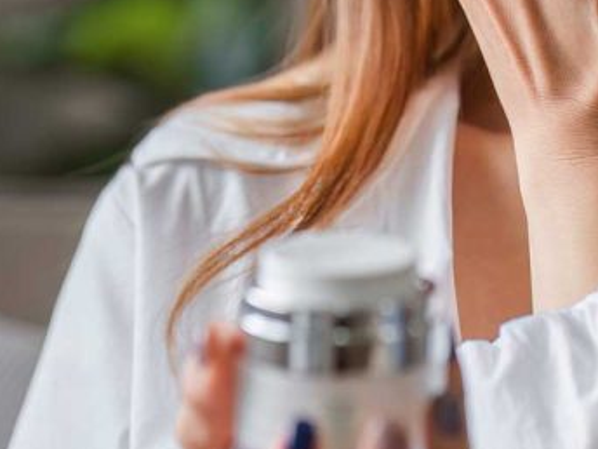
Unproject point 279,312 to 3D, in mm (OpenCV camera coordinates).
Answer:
(-6, 26, 569)

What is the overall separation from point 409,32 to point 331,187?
0.43 feet

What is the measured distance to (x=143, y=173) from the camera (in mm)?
1067

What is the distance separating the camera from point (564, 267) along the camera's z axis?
845mm

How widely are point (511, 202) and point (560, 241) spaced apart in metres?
0.21

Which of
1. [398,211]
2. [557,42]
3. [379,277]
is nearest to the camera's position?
[379,277]

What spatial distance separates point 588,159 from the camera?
0.84 meters

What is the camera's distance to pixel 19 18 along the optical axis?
3.10 meters

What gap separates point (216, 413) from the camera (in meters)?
0.61

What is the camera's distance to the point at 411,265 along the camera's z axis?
58 cm

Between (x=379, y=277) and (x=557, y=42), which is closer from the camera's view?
(x=379, y=277)

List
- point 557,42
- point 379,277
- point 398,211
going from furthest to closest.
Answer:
point 398,211 → point 557,42 → point 379,277

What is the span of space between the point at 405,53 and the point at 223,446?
49 cm

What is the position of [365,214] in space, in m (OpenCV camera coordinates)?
(0.04, -0.01, 1.03)

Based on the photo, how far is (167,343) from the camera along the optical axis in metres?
0.98

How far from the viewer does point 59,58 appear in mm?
2905

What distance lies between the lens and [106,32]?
2.88 m

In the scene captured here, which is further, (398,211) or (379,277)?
(398,211)

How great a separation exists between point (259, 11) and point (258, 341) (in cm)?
239

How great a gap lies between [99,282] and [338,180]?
149 millimetres

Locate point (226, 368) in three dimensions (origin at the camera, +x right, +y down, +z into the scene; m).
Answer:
(-0.02, 0.05, 0.61)

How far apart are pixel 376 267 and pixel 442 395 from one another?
0.05 m
